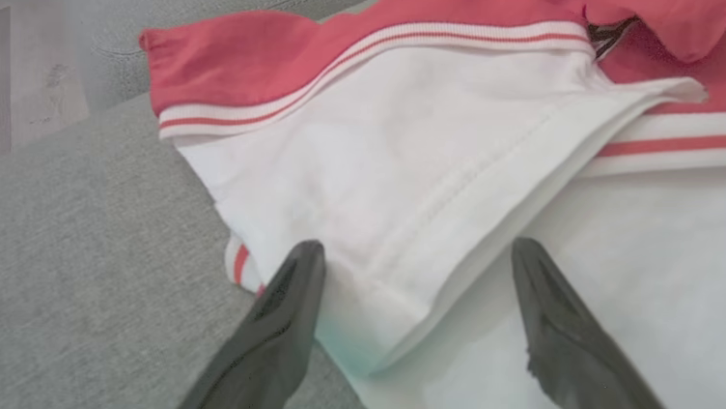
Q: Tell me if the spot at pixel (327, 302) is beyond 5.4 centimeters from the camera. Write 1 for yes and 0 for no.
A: 1
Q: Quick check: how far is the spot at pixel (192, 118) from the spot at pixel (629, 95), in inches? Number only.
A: 5.5
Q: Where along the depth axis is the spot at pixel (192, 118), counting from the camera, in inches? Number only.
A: 6.8
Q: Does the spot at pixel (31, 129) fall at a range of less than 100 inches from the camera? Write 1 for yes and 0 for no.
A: 1
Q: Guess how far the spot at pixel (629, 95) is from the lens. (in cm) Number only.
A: 11.3
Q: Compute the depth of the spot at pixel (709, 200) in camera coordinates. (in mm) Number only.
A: 104
